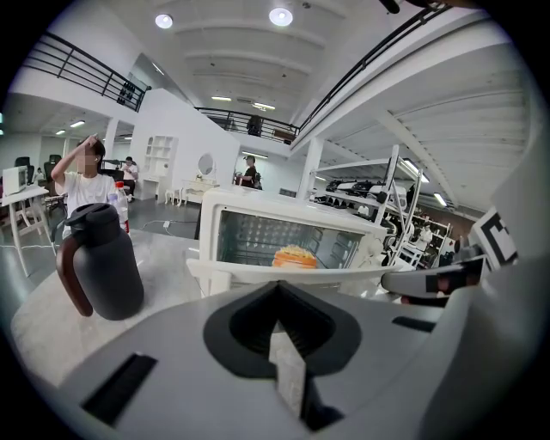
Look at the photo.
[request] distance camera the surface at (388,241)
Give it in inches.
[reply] 40
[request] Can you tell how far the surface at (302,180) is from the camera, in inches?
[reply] 118
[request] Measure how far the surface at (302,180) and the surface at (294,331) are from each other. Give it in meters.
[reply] 3.13
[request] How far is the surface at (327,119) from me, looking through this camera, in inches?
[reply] 80
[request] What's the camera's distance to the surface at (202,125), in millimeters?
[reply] 2827
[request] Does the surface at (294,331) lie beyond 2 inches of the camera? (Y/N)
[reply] Y.
